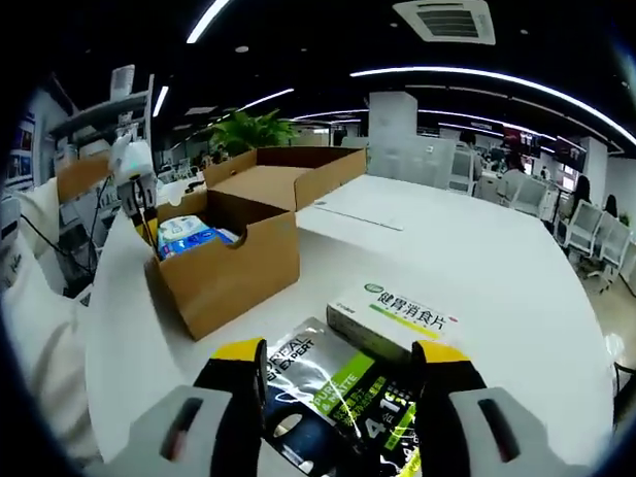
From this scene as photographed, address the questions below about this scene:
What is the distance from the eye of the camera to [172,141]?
425.8 centimetres

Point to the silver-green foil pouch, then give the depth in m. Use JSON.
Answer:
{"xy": [335, 406], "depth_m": 0.118}

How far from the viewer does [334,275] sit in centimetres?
28.5

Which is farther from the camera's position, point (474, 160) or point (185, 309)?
point (474, 160)

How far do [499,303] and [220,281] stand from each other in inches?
13.00

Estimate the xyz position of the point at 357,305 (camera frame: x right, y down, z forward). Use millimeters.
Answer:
(35, 60, 187)

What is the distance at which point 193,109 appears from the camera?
4.06 metres

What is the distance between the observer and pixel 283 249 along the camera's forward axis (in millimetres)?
243

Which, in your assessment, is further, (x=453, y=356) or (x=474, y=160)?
(x=474, y=160)

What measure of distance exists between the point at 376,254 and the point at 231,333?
239 mm

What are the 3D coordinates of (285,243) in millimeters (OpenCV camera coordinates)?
(-37, 6, 242)

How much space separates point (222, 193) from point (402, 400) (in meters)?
0.40

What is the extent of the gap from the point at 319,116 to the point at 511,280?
5573 mm

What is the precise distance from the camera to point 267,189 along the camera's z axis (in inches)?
13.08

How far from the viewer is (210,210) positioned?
42.4 centimetres

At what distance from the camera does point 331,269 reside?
299 mm

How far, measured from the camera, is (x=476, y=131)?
3.80m

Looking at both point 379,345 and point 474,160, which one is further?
point 474,160
